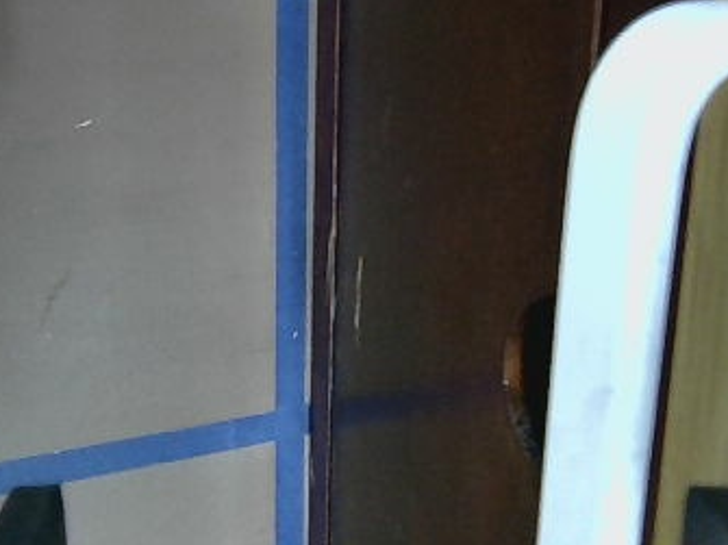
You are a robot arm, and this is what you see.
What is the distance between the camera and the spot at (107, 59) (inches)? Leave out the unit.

10.2

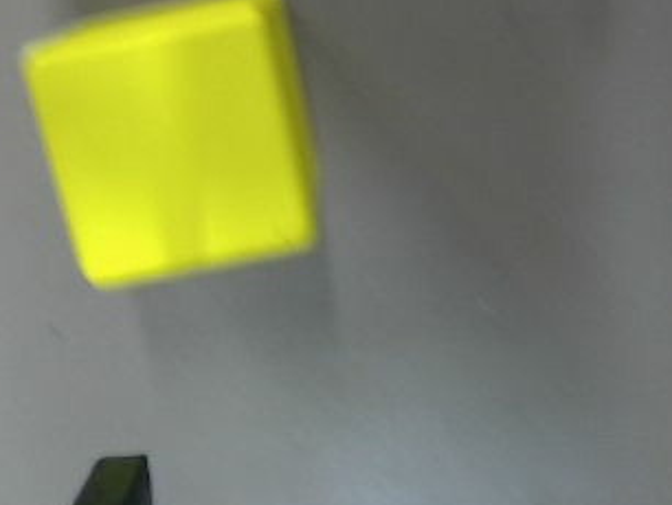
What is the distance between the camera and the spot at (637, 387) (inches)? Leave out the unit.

10.9

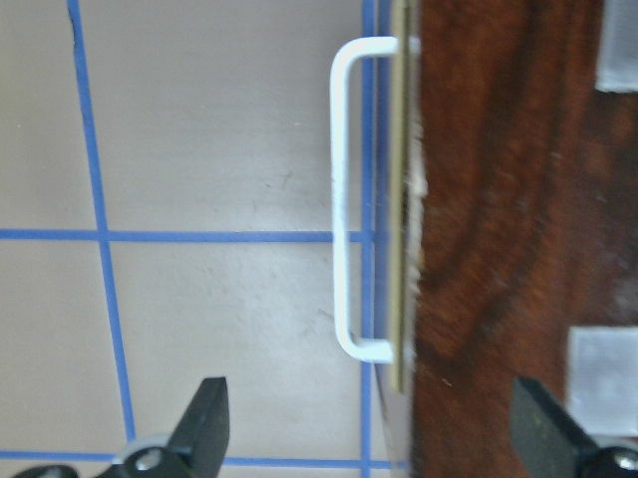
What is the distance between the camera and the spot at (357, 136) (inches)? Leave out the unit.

15.4

